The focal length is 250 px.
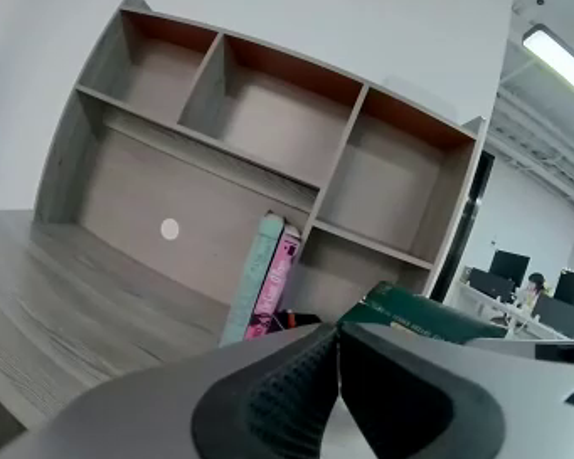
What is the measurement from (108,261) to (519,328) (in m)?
3.007

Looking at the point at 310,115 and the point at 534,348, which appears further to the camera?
the point at 310,115

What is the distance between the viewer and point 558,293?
4.775ft

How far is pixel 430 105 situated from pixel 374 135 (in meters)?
0.164

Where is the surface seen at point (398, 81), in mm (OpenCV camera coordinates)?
(256, -356, 506)

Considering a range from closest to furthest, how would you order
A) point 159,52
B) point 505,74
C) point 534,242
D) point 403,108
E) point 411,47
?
point 403,108, point 411,47, point 159,52, point 505,74, point 534,242

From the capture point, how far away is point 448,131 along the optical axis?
0.418 metres

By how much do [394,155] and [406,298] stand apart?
404 mm

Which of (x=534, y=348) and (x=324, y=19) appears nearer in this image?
(x=534, y=348)

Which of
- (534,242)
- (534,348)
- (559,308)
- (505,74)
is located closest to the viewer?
(534,348)

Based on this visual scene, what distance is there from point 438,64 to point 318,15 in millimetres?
338

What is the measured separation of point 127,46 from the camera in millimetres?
520

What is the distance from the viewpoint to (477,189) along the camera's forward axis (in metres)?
2.843

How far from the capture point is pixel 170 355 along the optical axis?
37.6 cm

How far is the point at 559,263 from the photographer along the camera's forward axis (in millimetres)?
2688

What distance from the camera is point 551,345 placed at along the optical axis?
11.6 cm

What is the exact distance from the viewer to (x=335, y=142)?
543mm

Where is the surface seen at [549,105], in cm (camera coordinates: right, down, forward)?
(254.5, -120.9, 149.9)

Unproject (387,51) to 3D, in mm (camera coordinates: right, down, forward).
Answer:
(237, -447, 509)

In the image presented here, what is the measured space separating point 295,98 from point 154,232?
46.5cm

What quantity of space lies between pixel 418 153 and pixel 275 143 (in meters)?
0.338

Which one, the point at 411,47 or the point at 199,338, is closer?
the point at 199,338

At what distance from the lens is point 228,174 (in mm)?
567
